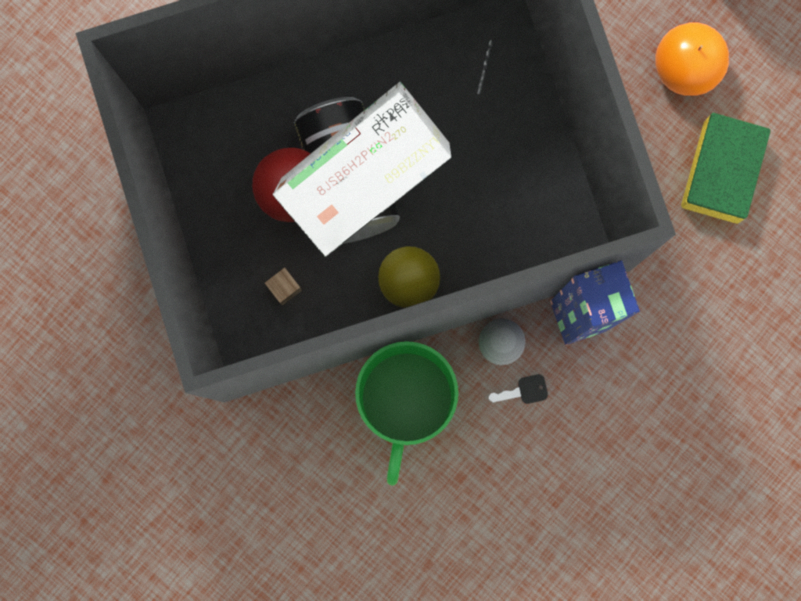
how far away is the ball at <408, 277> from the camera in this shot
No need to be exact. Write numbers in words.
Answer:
One hundred twenty centimetres.
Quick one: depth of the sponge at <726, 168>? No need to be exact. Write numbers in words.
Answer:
One hundred twenty-four centimetres.
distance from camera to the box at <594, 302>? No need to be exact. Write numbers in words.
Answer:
One hundred six centimetres.
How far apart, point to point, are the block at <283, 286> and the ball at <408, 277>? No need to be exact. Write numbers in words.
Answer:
Twelve centimetres.
